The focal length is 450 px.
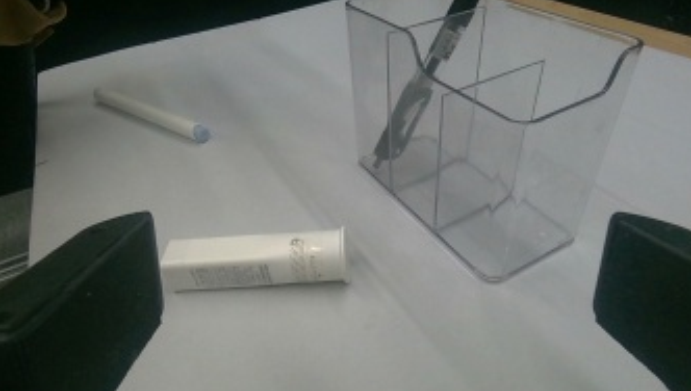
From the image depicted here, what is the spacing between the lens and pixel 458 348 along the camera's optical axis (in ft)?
0.617

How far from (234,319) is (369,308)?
62 mm

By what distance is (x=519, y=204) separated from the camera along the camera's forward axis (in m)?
0.184

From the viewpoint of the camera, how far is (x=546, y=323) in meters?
0.195

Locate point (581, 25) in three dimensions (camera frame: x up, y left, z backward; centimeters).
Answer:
(7.0, -9.8, -19.0)

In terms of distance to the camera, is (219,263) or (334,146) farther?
(334,146)

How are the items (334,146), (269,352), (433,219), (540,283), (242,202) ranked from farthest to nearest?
(334,146)
(242,202)
(433,219)
(540,283)
(269,352)

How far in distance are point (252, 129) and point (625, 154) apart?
25.1 cm

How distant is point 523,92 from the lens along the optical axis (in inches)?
8.45

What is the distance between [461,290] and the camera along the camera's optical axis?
0.212 meters

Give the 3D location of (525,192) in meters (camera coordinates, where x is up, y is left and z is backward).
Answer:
(0.001, -0.071, -0.181)

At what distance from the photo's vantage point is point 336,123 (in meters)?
0.341

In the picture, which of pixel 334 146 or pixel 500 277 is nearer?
pixel 500 277

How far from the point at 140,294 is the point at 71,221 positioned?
233 millimetres

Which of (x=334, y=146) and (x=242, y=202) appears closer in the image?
(x=242, y=202)

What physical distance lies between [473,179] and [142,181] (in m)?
0.216

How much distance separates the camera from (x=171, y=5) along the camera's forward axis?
555 mm

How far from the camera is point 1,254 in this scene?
4.181ft

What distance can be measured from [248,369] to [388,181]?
0.130 meters

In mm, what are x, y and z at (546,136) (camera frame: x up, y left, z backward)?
(22, -73, -167)

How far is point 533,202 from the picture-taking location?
0.189m

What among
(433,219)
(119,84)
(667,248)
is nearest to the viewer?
(667,248)

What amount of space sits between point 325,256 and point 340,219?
0.176 feet
